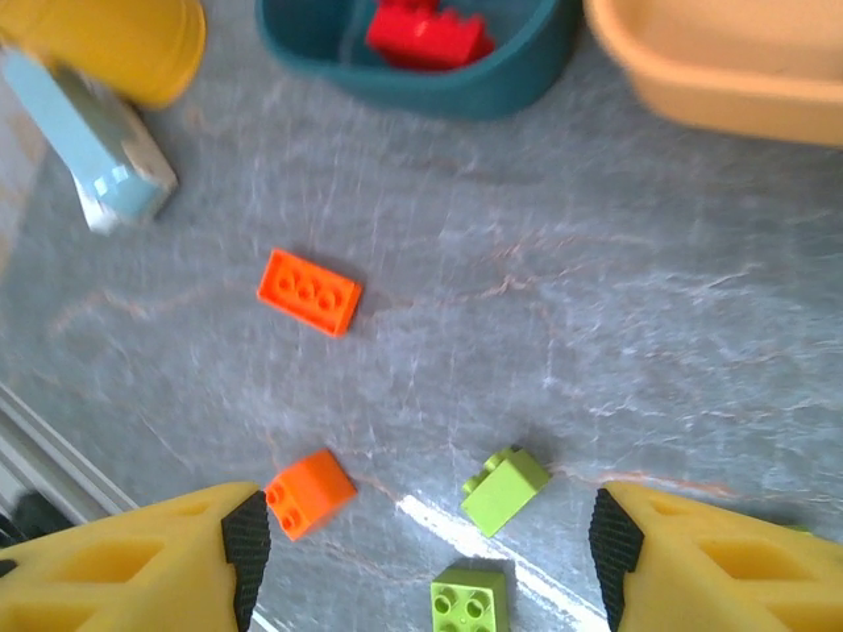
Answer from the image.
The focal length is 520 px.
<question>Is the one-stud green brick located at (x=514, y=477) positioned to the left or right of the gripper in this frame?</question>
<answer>right</answer>
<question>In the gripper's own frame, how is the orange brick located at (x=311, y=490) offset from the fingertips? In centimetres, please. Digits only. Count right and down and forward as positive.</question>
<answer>-6.2, 13.4, 13.6</answer>
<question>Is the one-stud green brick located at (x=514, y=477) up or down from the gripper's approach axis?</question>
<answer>down</answer>
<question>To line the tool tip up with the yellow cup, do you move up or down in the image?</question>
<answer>up</answer>
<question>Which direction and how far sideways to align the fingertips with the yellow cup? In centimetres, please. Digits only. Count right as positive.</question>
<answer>-19.3</answer>
